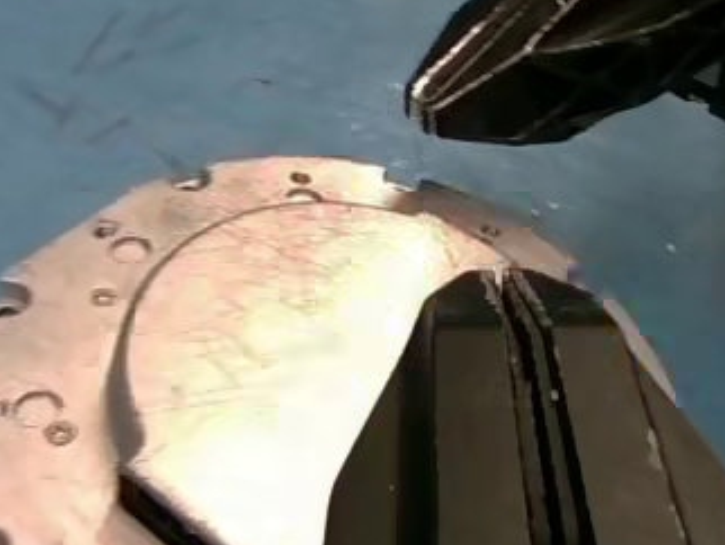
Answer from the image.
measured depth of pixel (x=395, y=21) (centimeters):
30.8
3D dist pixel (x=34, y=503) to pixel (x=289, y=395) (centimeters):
2.8
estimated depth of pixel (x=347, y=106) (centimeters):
25.3
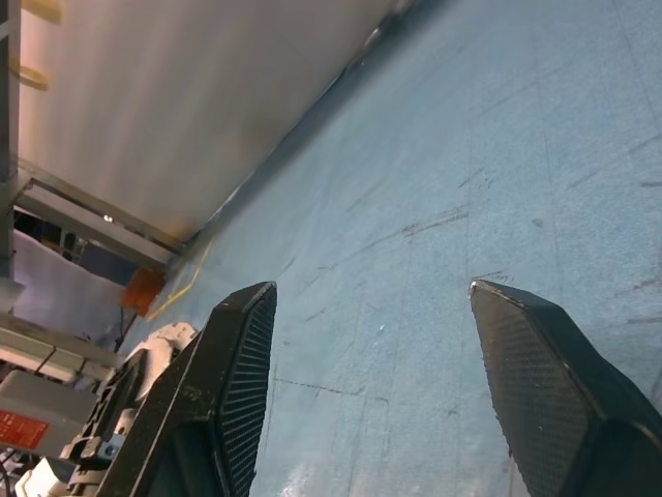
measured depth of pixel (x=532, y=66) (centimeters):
21.5
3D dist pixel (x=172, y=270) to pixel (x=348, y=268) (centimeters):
85.2
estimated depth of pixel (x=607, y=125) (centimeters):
15.3
